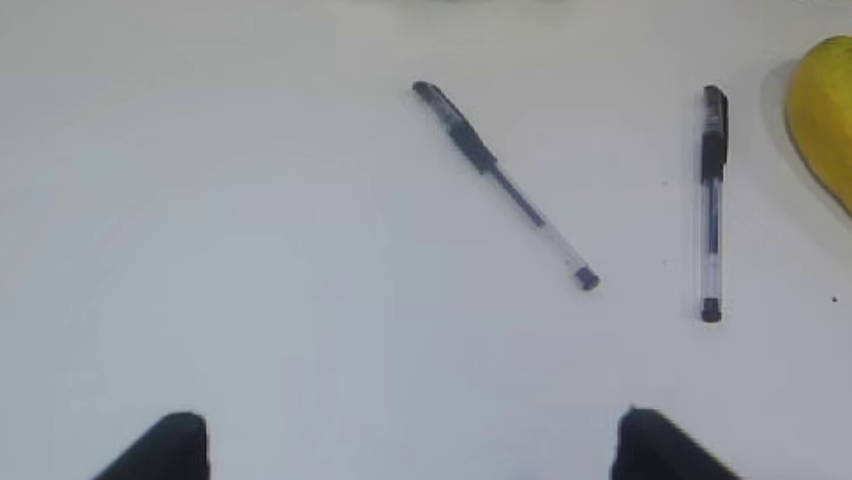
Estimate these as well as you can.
I need the distance from the fingertips to the pen at (457, 127). Report lengths in inches. No need to be exact. Just the number. 14
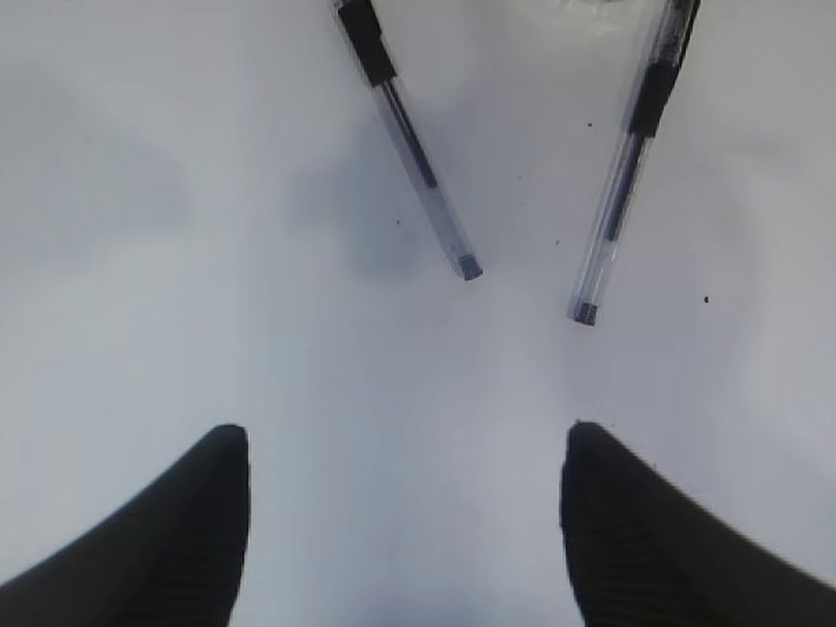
I need the distance from the fingertips to the pen at (678, 13). Report lengths in inches. No need to be exact. Just the number. 10
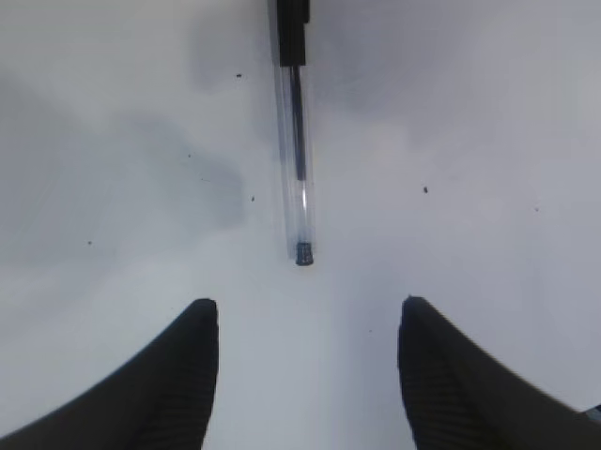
I need the distance from the fingertips to the pen at (288, 37). Report lengths in inches. No need to be exact. Just the number. 5
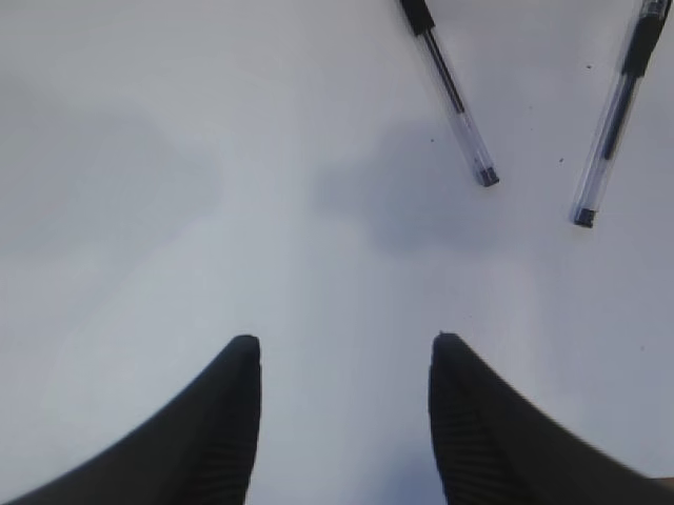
I need the distance from the fingertips to the pen at (459, 107). Report lengths in inches. No need to be exact. Just the number. 7
